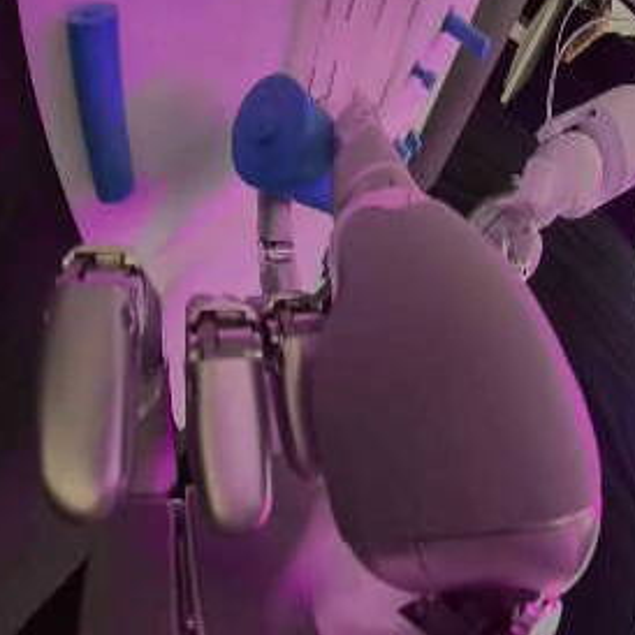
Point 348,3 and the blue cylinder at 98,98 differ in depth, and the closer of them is the blue cylinder at 98,98.
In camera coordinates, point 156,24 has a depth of 7.3 cm.
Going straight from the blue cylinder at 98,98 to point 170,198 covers 6.4 cm.
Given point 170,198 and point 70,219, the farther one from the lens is point 170,198.
